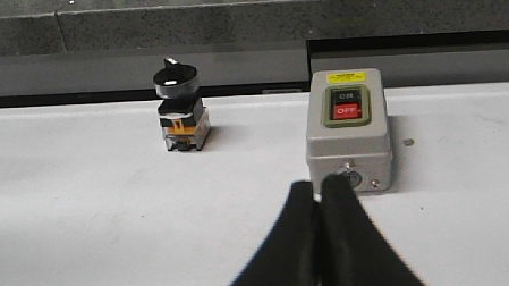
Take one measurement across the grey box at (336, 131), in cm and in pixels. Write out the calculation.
True span ~ 5.7 cm
Edges: (306, 131), (390, 131)
Span in pixels = 390 - 306 = 84 px
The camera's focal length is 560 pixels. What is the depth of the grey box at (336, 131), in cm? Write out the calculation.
Depth = focal length * true span / span in pixels = 560 * 5.7 / 84 = 38.0 cm
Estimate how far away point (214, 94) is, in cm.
54.8
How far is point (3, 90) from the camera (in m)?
0.556
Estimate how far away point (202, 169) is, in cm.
43.9
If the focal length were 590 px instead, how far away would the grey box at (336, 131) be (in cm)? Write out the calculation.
Depth = focal length * true span / span in pixels = 590 * 5.7 / 84 = 40.0 cm
